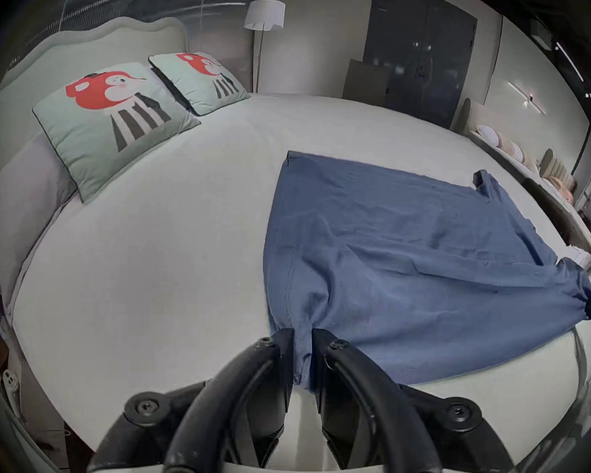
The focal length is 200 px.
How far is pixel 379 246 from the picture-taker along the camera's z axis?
0.193 m

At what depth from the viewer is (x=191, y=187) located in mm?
275

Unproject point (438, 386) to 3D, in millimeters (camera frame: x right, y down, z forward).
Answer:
(124, 130, 110)

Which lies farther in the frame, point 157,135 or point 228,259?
point 157,135

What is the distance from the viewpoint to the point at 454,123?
1996 mm

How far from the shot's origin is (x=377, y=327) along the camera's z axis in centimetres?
14.3

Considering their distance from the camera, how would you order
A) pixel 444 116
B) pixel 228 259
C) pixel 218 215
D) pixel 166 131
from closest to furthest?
1. pixel 228 259
2. pixel 218 215
3. pixel 166 131
4. pixel 444 116

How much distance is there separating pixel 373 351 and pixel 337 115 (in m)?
0.743

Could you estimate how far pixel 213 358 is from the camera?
128 millimetres

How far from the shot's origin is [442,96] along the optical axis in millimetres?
1789

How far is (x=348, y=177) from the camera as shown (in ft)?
0.966

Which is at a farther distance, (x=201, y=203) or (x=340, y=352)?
(x=201, y=203)

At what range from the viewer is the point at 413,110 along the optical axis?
2085 mm

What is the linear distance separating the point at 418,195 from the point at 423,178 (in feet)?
0.266

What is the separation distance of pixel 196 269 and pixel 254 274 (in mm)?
60

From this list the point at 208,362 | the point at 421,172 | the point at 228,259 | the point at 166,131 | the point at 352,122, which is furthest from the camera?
the point at 352,122

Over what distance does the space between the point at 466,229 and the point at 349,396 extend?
0.999 ft

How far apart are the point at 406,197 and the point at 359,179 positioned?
0.260 feet

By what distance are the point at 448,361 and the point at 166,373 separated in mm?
240

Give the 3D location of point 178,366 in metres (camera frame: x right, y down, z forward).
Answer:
(-0.095, 0.101, 0.119)

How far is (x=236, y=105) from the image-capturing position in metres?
0.729

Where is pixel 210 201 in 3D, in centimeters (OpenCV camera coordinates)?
(-11.4, -4.7, 25.1)

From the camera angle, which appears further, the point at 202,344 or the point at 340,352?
the point at 202,344
